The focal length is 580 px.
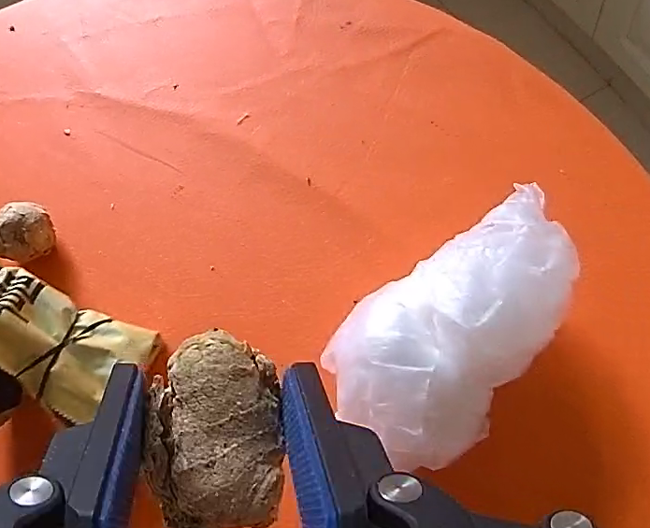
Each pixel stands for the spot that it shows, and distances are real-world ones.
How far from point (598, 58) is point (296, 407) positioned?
3.740 feet

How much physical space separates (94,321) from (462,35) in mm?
179

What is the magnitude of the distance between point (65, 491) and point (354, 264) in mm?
128

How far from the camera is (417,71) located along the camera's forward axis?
0.216 meters

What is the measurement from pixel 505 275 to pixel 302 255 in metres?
0.080

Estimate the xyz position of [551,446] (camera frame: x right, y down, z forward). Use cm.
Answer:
(7.1, 5.5, 16.2)

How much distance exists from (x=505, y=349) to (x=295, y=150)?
0.111 meters

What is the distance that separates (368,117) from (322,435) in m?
0.142

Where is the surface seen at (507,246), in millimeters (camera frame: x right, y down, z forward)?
(44, -4, 134)

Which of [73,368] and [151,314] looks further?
[151,314]

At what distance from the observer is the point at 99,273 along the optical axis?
0.199 meters

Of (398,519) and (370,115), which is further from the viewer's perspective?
(370,115)

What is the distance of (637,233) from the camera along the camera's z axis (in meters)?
0.182

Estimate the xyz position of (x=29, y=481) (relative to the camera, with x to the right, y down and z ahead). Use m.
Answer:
(-0.043, 0.034, 0.075)

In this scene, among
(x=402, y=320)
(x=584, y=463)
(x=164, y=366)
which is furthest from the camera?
(x=164, y=366)

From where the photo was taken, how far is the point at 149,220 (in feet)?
0.671

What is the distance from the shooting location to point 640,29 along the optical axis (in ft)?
2.765

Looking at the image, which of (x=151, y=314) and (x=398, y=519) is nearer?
(x=398, y=519)

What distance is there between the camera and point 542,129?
20.1cm

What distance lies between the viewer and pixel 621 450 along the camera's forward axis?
0.158m

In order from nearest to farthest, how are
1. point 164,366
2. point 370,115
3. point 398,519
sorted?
point 398,519
point 164,366
point 370,115

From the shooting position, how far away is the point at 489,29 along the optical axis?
1105mm

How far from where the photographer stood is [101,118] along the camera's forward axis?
226mm
